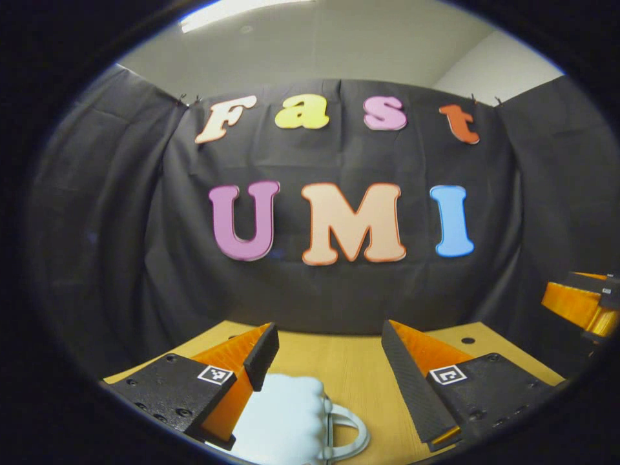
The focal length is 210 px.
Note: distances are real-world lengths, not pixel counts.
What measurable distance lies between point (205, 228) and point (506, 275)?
125.1 centimetres

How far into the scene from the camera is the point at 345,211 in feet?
2.207

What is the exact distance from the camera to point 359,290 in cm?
66.5

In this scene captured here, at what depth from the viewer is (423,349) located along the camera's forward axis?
3.44 inches

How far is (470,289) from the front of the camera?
58.5cm

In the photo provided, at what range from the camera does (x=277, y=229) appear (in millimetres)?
707

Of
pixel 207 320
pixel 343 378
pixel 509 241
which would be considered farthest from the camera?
pixel 207 320

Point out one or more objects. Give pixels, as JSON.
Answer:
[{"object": "suitcase", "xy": [290, 420]}, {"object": "looped handle", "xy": [350, 431]}]

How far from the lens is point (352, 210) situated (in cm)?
67.6

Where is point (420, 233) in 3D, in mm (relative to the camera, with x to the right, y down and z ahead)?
(379, 2, 643)

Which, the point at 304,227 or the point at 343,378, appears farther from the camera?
the point at 304,227

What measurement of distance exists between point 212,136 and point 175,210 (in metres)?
0.418

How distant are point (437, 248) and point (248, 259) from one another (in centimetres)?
68.0

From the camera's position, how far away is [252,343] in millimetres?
108

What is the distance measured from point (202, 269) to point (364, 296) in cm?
64.7

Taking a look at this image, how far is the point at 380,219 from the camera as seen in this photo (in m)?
0.657

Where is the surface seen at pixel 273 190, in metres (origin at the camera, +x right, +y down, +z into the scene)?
(-0.129, -0.164, 0.700)

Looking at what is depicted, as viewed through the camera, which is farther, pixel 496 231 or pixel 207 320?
pixel 207 320
